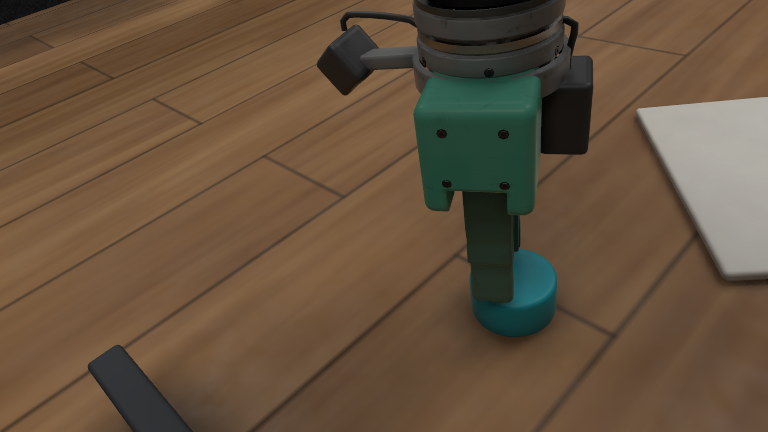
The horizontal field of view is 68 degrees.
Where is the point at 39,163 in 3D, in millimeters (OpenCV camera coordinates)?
(-370, -56, 616)

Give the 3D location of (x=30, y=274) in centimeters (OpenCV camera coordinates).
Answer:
(-28.6, 4.7, 46.5)

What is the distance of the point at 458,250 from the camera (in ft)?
1.350

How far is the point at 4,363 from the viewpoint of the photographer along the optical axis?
391 millimetres

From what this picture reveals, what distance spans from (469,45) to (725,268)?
23.7 centimetres

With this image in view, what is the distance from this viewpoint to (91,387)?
14.30 inches

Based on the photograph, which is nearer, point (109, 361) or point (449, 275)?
point (109, 361)

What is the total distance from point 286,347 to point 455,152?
19.5cm

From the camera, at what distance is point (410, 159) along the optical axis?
0.514 meters

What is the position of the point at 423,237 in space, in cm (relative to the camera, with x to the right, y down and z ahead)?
(2.9, 1.6, 42.8)

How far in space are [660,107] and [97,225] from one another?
50.6 cm

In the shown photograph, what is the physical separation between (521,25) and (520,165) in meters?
0.054

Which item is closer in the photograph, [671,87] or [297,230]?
[297,230]

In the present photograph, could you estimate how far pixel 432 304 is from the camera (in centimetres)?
37.5

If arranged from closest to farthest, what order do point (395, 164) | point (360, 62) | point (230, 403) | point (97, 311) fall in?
point (360, 62) → point (230, 403) → point (97, 311) → point (395, 164)

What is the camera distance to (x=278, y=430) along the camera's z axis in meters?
0.319

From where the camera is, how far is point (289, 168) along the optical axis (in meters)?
0.533

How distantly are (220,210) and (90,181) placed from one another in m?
0.170

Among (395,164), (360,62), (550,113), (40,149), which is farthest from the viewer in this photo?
(40,149)

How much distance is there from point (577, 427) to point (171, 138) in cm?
49.7

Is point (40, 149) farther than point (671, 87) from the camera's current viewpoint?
Yes

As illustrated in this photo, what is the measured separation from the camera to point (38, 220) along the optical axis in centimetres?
52.7

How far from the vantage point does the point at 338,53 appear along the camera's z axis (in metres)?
0.287
